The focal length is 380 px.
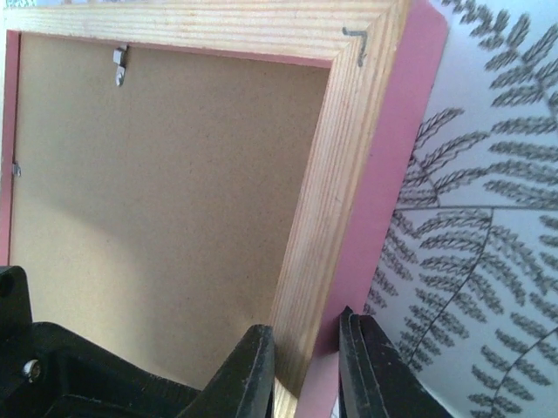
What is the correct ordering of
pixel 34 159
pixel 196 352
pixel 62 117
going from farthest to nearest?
1. pixel 34 159
2. pixel 62 117
3. pixel 196 352

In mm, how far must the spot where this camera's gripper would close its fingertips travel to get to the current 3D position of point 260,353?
26

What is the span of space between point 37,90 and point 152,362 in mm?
210

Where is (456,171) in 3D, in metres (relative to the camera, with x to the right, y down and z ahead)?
(0.040, -0.008, 0.083)

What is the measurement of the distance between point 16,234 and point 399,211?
1.070ft

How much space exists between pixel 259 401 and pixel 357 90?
0.064 metres

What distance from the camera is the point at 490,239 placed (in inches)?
3.09

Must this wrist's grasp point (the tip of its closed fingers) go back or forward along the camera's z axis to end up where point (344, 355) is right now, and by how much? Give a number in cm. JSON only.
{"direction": "back", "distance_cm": 1.9}

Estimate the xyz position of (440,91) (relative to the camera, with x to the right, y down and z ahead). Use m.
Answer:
(0.038, -0.027, 0.085)

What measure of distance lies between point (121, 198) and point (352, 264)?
0.138 meters

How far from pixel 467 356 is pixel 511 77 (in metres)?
0.062

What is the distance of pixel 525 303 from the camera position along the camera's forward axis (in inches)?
2.91

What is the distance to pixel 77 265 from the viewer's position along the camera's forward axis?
228 millimetres

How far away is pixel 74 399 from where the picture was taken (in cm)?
12.7

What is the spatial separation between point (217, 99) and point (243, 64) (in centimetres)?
1.7

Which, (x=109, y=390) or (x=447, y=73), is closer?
(x=447, y=73)

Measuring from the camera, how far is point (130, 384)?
0.392 feet

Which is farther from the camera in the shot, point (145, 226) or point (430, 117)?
point (145, 226)

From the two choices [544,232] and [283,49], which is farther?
[283,49]

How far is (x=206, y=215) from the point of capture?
14.0cm

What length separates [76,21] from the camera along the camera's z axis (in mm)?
200

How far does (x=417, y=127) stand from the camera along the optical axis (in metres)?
0.087

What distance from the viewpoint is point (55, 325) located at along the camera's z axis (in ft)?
0.447

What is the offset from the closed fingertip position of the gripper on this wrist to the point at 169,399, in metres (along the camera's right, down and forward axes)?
(-0.041, 0.026, 0.024)

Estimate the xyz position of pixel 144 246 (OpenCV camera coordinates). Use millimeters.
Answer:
(-61, 17, 174)

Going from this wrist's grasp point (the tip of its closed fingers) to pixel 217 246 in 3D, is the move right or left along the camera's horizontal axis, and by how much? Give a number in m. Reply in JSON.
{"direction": "left", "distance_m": 0.028}

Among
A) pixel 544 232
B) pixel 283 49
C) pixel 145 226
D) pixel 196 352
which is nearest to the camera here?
pixel 544 232
